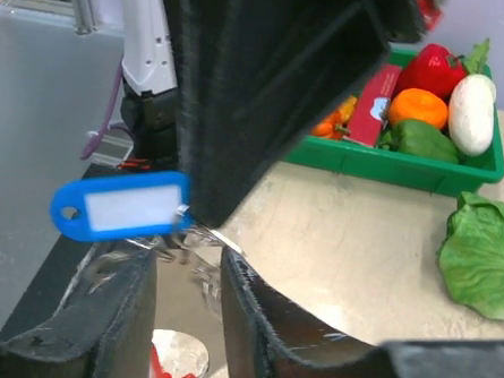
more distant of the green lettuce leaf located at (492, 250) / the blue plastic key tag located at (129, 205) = green lettuce leaf
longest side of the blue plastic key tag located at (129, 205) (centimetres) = 4
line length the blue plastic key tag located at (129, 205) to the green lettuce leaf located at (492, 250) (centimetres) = 46
